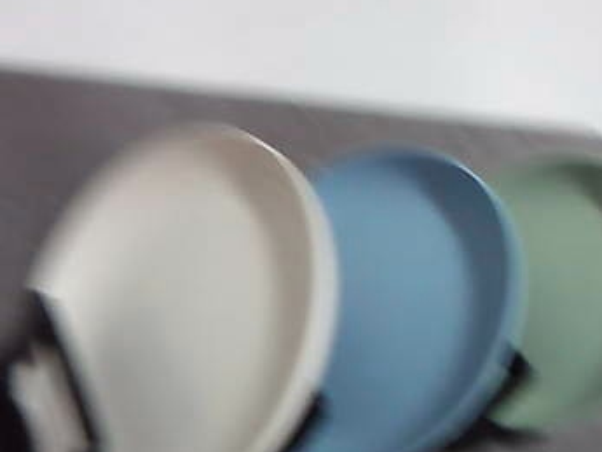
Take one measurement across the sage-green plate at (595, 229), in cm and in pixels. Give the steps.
True size ≈ 17.5 cm
Opposite edges: (587, 156), (587, 417)
Size in pixels = 417 − 156 = 261 px
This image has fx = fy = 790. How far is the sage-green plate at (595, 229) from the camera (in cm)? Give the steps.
Distance from the camera = focal length × true size ÷ size in pixels = 790 × 17.5 ÷ 261 = 53.0 cm
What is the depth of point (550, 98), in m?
1.05
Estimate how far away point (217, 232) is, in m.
0.41
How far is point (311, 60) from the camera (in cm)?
84.4
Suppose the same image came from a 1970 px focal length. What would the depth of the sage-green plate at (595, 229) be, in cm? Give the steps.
Distance from the camera = focal length × true size ÷ size in pixels = 1970 × 17.5 ÷ 261 = 132.1 cm
